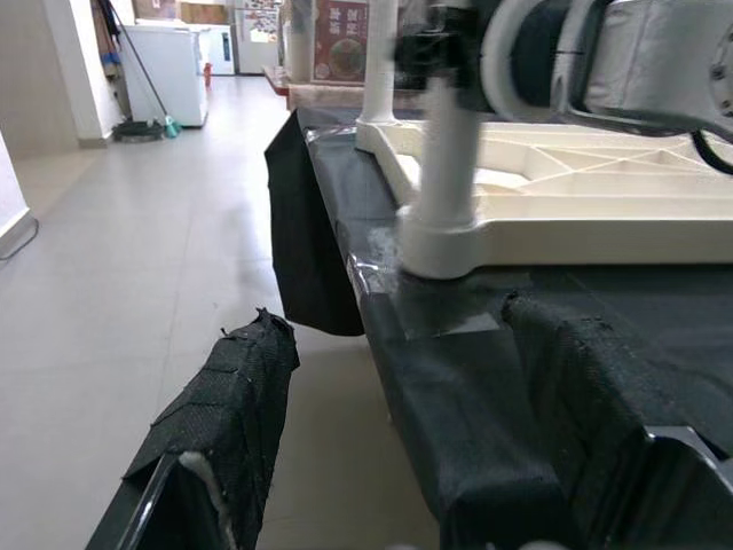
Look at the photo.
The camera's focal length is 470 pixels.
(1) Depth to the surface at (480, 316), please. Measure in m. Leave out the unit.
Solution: 0.264
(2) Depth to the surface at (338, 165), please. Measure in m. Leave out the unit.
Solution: 0.514
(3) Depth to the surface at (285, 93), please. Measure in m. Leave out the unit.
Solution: 1.074
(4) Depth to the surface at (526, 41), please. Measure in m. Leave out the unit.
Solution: 0.184
